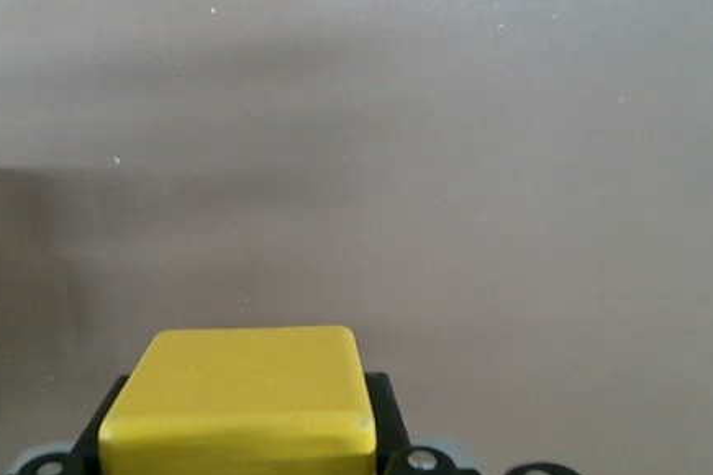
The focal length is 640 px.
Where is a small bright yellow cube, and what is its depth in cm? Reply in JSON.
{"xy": [236, 438], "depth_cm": 11.4}
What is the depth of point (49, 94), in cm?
53.1
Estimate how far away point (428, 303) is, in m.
0.534
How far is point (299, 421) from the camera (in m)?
0.114
